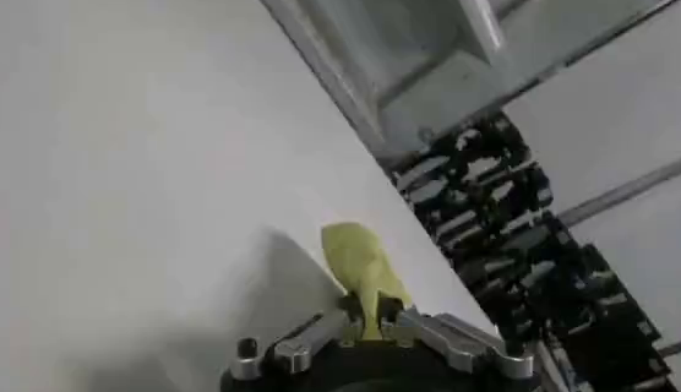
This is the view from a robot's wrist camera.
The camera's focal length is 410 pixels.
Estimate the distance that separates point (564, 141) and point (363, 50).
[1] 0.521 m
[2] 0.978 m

2

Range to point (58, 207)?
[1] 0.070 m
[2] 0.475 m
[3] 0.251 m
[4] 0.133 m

4

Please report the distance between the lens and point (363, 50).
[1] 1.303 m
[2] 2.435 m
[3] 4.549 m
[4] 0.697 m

1

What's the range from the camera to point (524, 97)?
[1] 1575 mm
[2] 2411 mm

1

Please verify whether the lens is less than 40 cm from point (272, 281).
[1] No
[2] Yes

2

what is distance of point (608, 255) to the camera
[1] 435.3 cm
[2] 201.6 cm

2

